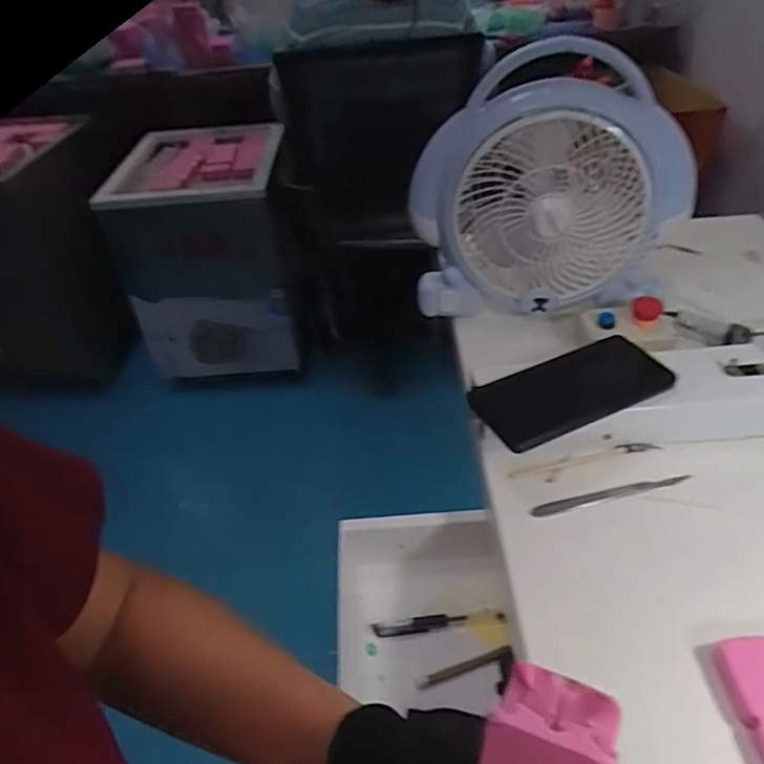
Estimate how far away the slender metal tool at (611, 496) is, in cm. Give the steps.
Opposite edges: (530, 514), (688, 474)
True size parallel to the image plane ≈ 12.9 cm
Apparent size = √((688 - 530)² + (514 - 474)²) = 163 px
Focal length ≈ 600 px
Depth = focal length · true size / apparent size = 600 · 12.9 / 163 = 47.5 cm
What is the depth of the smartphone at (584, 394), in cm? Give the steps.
Opposite edges: (485, 425), (657, 361)
True size parallel to the image plane ≈ 15.2 cm
Apparent size = √((657 - 485)² + (425 - 361)²) = 184 px
Depth = focal length · true size / apparent size = 600 · 15.2 / 184 = 49.6 cm
